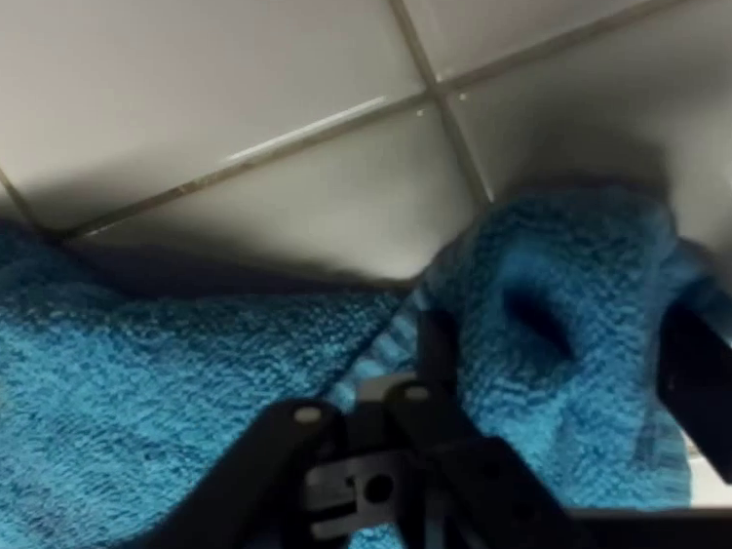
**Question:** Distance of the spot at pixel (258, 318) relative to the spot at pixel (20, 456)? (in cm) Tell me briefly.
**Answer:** ~8.6 cm

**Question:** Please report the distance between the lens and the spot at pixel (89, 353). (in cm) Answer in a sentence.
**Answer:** I'd say 18.5 cm.

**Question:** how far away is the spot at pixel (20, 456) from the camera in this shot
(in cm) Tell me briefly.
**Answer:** Roughly 21.1 cm.

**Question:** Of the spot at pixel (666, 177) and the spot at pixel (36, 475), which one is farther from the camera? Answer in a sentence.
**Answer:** The more distant is the spot at pixel (36, 475).

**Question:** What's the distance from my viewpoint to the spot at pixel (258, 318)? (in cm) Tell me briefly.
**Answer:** Around 18.0 cm.

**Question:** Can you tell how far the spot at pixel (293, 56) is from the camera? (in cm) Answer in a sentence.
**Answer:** The depth is 15.6 cm.

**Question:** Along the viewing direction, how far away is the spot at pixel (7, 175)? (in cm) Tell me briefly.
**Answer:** About 19.0 cm from the camera.

